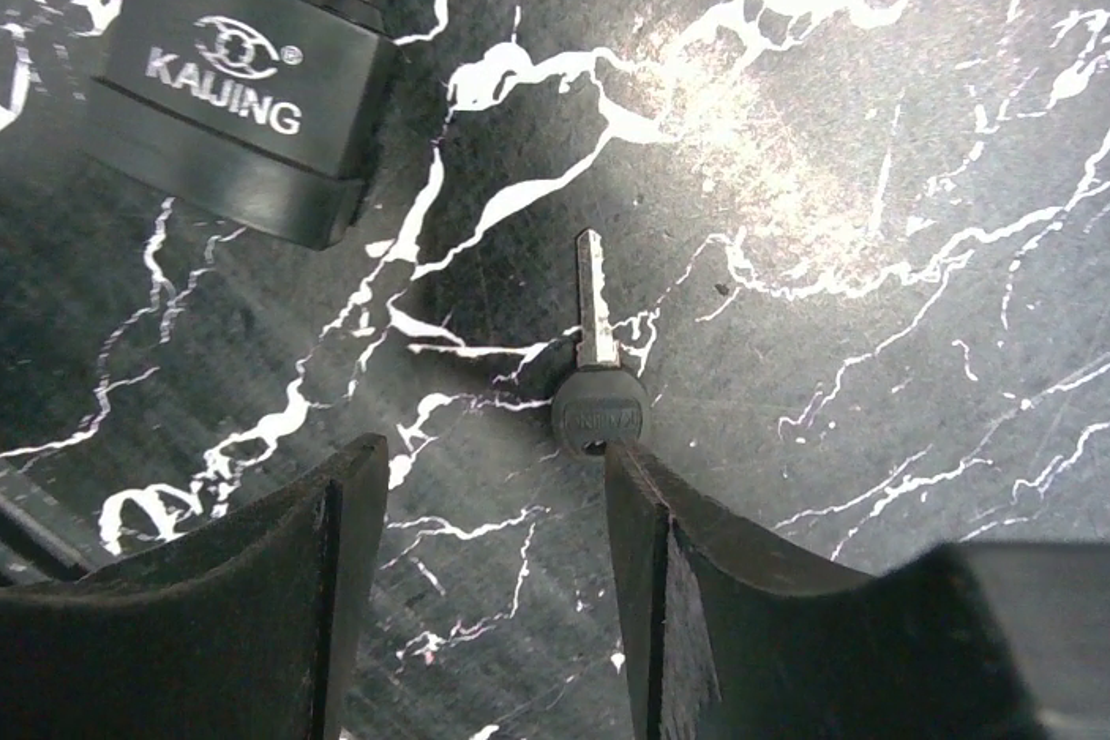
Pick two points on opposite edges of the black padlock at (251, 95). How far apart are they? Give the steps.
Physical size ≈ 5.5 cm
Edges: (107, 64), (377, 122)
Apparent size = √((377 − 107)² + (122 − 64)²) = 276 px
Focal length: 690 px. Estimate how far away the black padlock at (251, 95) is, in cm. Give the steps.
Depth = focal length × physical size / apparent size = 690 × 5.5 / 276 = 13.8 cm
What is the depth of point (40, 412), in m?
0.199
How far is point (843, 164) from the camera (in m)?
0.161
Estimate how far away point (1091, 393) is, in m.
0.180
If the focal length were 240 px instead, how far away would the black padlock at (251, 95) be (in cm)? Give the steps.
Depth = focal length × physical size / apparent size = 240 × 5.5 / 276 = 4.8 cm
